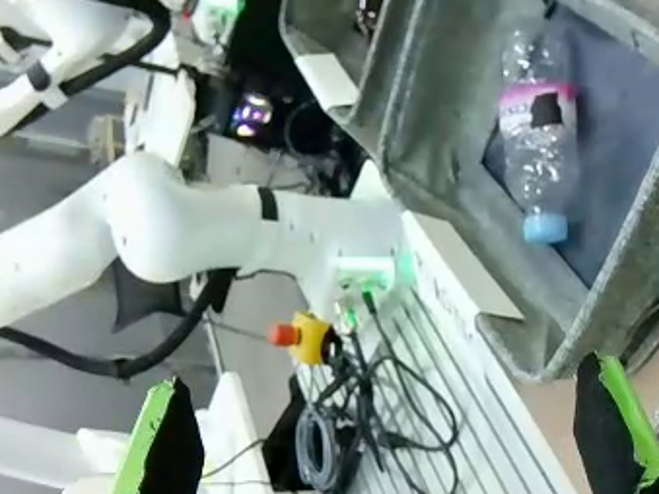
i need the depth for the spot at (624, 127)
Approx. 47.3 centimeters.

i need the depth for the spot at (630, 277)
Approx. 37.3 centimeters.

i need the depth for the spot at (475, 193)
Approx. 61.6 centimeters.

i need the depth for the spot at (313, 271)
Approx. 99.2 centimeters.

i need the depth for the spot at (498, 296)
Approx. 50.5 centimeters.

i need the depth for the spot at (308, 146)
Approx. 255.0 centimeters.

